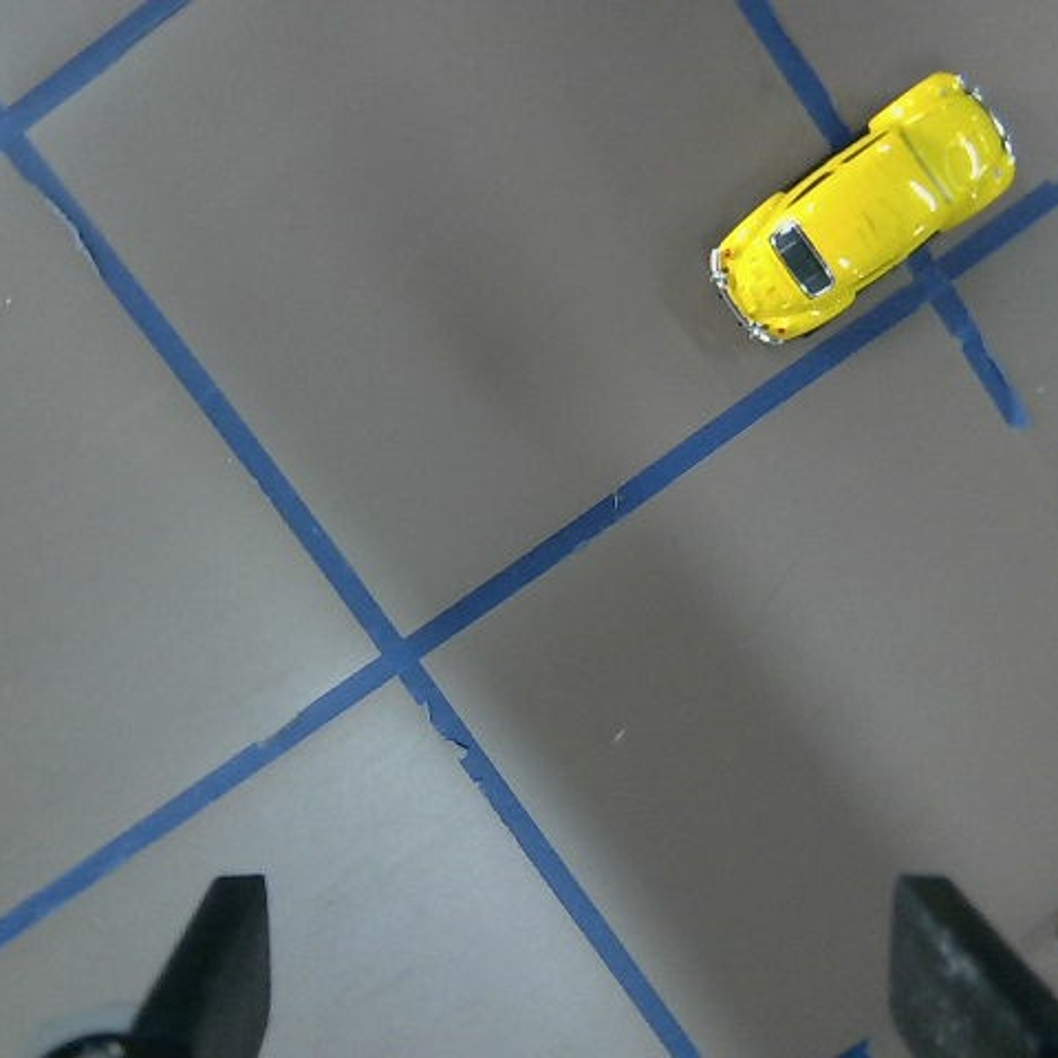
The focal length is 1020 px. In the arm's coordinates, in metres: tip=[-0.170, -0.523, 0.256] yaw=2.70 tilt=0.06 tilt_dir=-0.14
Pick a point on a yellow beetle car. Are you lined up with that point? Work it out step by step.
Yellow beetle car: pixel (931, 164)
Spot straight below the gripper: (562, 590)
Error right in the image ~ 0.132 m
Error up in the image ~ 0.162 m
Image right, in the arm's axes = (cos(yaw), sin(yaw)) = (cos(2.70), sin(2.70)) = (-0.904, 0.427)
Image up, in the arm's axes = (-sin(yaw), cos(yaw)) = (-0.427, -0.904)
Move = error right * image right + error up * image up = 0.132 * (-0.904, 0.427) + 0.162 * (-0.427, -0.904) = (-0.189, -0.090) m
Target = tip + move = (-0.170, -0.523) + (-0.189, -0.090) = (-0.359, -0.613) m
Length of the move = sqrt((-0.189)**2 + (-0.090)**2) = 0.209 m
Lined up (within 0.02 m)? 0.209 >= 0.02, so no
